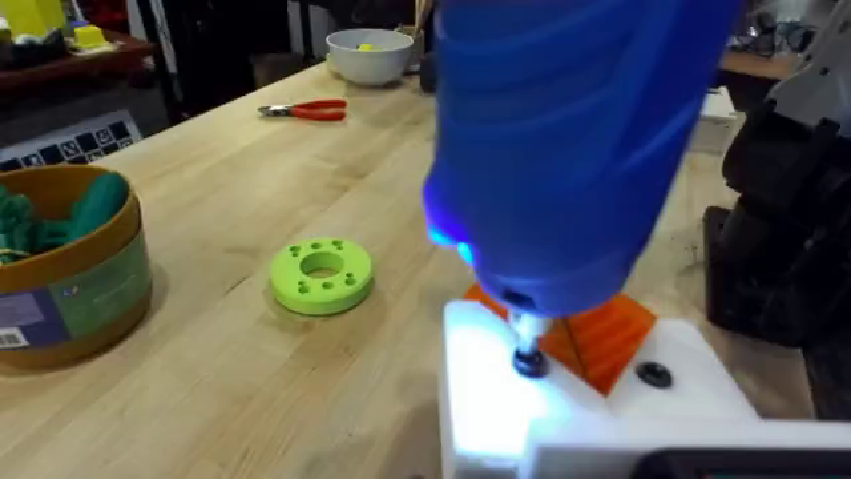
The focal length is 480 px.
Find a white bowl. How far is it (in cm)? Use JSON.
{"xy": [368, 53], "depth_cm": 79.4}
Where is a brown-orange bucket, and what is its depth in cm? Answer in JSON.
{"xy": [67, 274], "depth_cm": 31.0}
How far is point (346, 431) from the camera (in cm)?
31.6
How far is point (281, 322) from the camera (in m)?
0.394
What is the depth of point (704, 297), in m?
0.439
